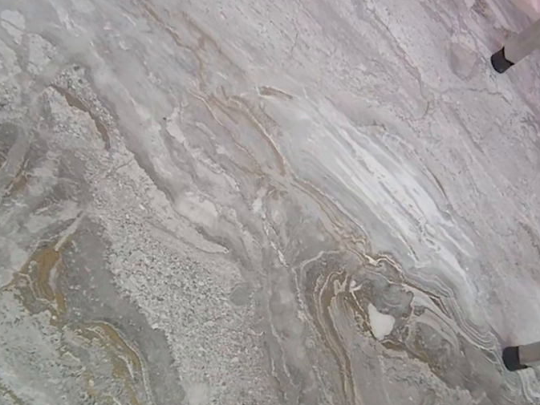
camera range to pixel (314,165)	14 inches
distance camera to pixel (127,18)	12 inches
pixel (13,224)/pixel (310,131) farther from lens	pixel (310,131)
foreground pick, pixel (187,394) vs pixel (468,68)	pixel (187,394)
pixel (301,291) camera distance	12 inches
